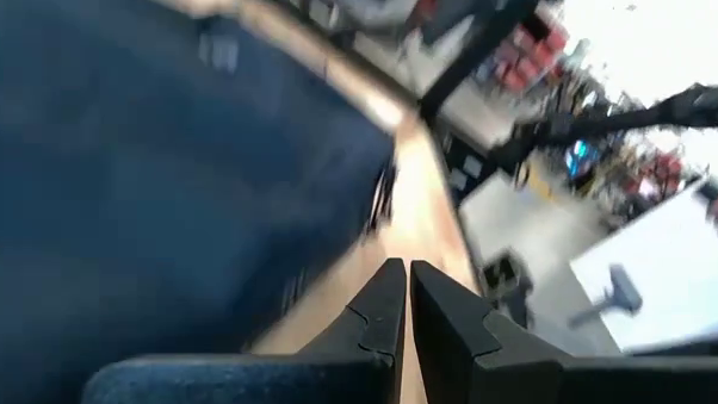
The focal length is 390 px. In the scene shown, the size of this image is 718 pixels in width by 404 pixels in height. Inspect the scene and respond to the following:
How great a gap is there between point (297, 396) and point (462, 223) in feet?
1.74

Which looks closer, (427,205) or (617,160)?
(427,205)

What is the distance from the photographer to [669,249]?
8.381 feet

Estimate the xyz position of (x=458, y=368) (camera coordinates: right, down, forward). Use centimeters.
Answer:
(1.7, 2.8, 6.3)

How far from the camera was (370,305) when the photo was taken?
0.07 metres

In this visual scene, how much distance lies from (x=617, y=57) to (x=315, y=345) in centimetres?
469.8

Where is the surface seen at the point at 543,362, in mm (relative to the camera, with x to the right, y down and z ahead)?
(19, 17, 40)

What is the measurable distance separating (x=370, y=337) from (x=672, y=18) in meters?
4.74

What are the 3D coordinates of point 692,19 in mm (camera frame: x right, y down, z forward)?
(2953, -1616, 3335)

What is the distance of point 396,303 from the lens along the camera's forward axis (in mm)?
74

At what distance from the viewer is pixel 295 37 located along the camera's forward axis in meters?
0.61

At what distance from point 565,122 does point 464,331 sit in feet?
2.52

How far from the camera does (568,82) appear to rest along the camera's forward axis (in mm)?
4041

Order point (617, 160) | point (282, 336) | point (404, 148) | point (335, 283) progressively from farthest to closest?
1. point (617, 160)
2. point (404, 148)
3. point (335, 283)
4. point (282, 336)

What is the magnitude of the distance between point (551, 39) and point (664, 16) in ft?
3.19

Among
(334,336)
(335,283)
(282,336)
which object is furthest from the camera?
(335,283)

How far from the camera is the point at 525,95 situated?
14.200 feet

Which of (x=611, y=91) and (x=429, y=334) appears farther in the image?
(x=611, y=91)

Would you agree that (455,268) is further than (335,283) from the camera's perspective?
Yes

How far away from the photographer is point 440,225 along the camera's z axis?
19.31 inches

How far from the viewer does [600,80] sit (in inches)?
150.66

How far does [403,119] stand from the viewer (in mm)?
691

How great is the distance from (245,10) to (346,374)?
61.6 centimetres
